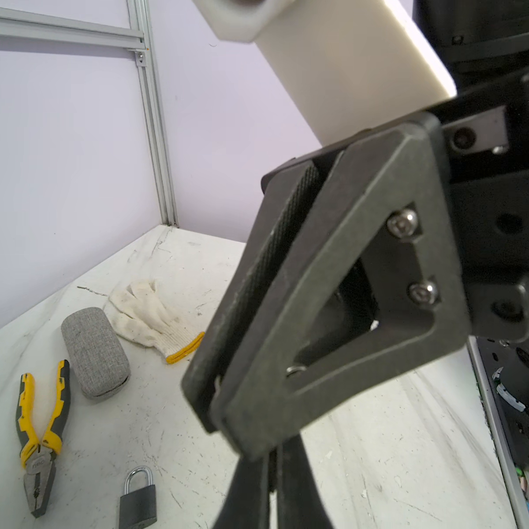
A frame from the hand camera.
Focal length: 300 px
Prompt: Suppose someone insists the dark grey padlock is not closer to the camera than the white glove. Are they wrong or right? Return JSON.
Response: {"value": "wrong"}

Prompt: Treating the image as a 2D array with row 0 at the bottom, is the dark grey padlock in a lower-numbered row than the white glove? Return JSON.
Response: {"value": "yes"}

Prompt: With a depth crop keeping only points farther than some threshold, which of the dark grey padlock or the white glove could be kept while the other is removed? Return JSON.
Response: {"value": "the white glove"}

